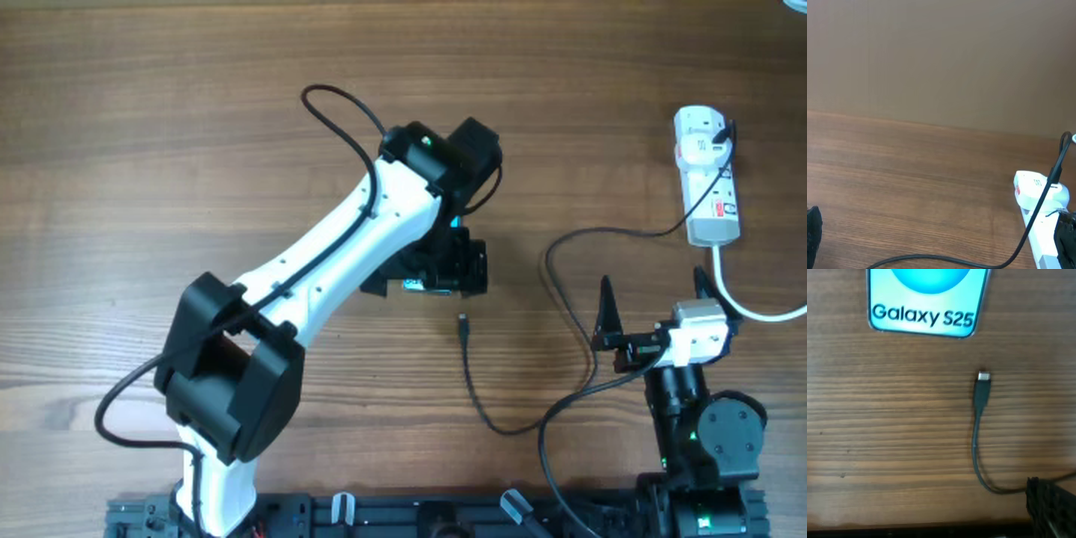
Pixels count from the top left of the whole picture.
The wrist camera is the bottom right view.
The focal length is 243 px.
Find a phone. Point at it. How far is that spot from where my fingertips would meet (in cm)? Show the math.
Where the fingertips would meet: at (917, 490), depth ≈ 9.5 cm
Phone: at (926, 303), depth ≈ 14.6 cm
Ahead = object depth - fingertip depth = 14.6 - 9.5 = 5.1 cm
Right of the fingertips ≈ 0.5 cm
Down from the fingertips ≈ -9.5 cm
Straight-line distance = sqrt(ahead^2 + right^2 + down^2) = sqrt(5.1^2 + 0.5^2 + (-9.5)^2) = 10.8 cm
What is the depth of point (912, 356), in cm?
17.6
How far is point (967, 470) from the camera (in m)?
0.252
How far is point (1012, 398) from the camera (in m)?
0.200
